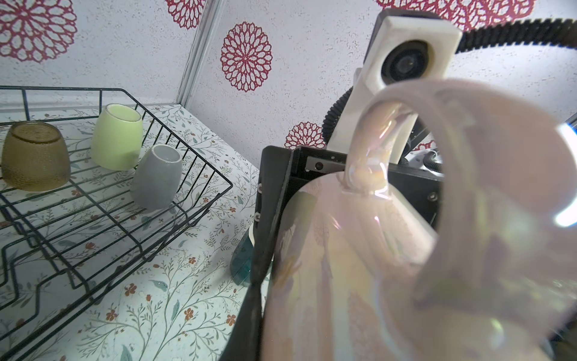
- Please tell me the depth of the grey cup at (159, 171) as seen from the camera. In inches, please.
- 14.2 in.
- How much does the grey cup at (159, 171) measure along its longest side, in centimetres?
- 12.2 cm.
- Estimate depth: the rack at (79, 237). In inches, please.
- 12.6 in.
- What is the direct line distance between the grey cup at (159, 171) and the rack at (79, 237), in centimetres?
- 15.2 cm.
